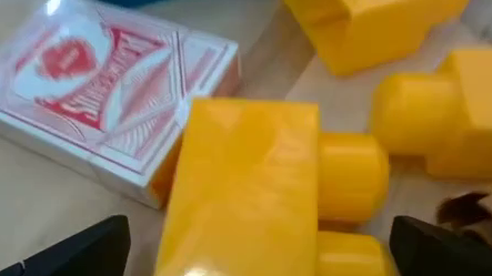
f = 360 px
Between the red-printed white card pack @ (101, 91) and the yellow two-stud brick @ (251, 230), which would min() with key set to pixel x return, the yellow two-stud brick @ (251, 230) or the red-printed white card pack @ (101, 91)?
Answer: the red-printed white card pack
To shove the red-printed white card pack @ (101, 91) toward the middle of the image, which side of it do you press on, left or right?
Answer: left
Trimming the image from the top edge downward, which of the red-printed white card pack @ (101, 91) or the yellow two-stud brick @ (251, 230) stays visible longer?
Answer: the yellow two-stud brick
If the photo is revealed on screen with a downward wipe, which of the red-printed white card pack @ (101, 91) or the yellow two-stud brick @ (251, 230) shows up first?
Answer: the red-printed white card pack
